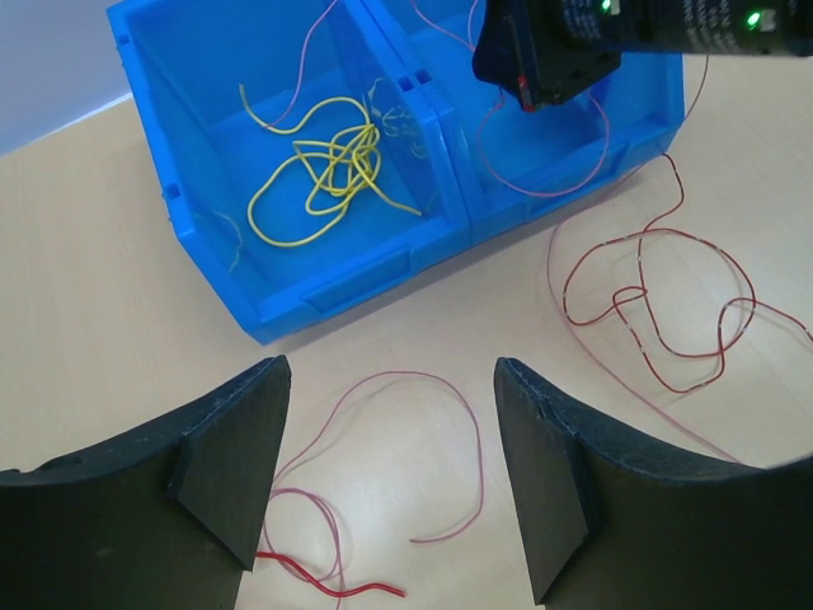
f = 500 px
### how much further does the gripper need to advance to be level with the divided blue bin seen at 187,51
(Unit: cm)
Roughly 30.0 cm ahead of the tips.

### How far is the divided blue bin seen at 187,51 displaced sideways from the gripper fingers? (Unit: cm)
Should be 15.9 cm left.

